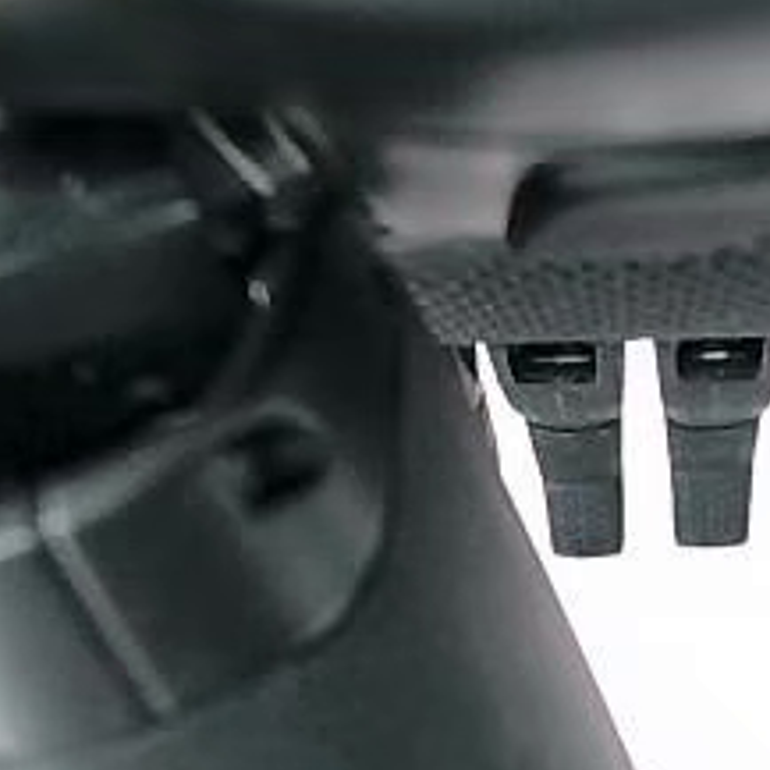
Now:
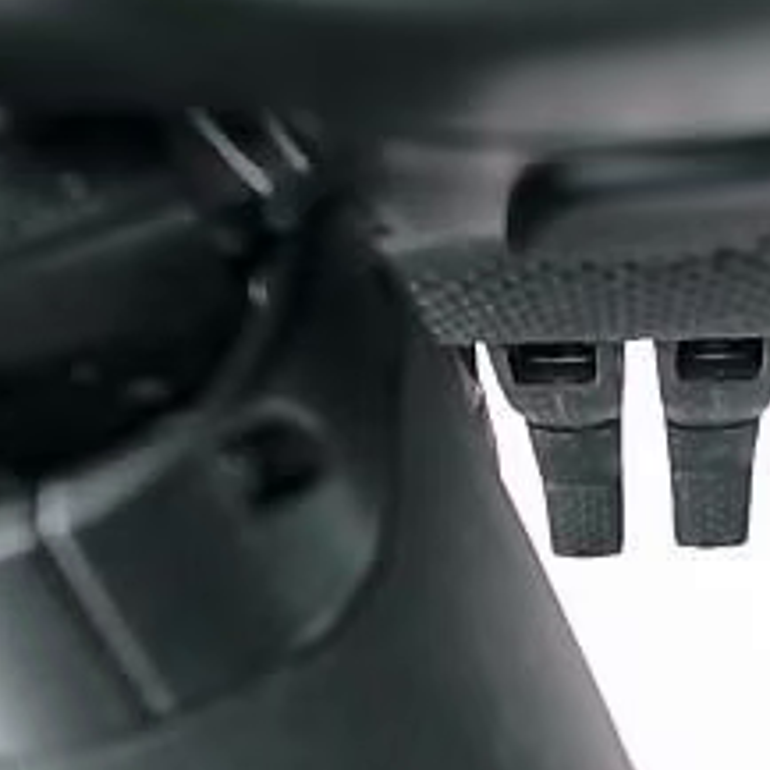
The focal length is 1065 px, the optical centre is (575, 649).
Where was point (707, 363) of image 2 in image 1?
on the gripper
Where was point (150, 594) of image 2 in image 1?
on the gripper
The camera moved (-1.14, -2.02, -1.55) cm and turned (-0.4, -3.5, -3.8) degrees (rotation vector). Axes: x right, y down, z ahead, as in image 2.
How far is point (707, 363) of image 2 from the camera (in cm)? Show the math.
Same point in image 1: it moves with the camera, so can't triangulate
Depth ≈ 12.5 cm
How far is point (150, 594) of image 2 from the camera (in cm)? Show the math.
Same point in image 1: it moves with the camera, so can't triangulate
Depth ≈ 5.4 cm
